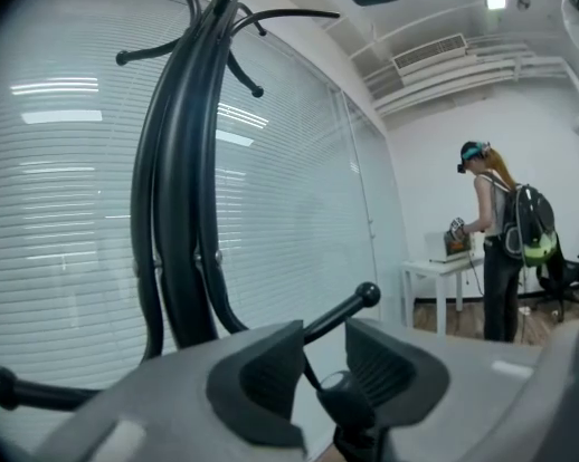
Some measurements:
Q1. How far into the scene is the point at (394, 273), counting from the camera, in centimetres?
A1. 134.2 cm

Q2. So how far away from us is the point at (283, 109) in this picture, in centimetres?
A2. 74.8 cm

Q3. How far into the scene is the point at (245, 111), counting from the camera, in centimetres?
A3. 60.4 cm

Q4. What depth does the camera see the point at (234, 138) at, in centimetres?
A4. 56.1 cm

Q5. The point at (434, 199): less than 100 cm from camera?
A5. No

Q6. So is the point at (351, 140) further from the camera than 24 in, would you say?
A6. Yes

